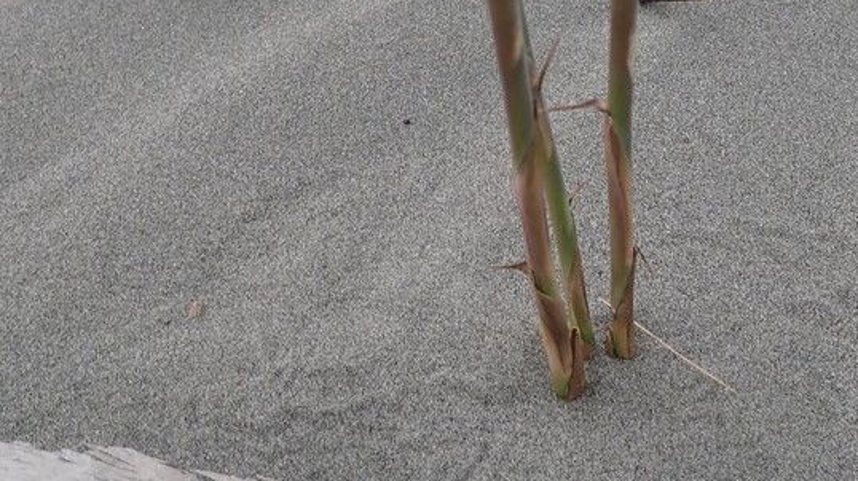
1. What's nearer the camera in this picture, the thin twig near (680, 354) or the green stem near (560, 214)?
The green stem.
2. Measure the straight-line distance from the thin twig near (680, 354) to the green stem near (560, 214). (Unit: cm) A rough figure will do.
13 cm.
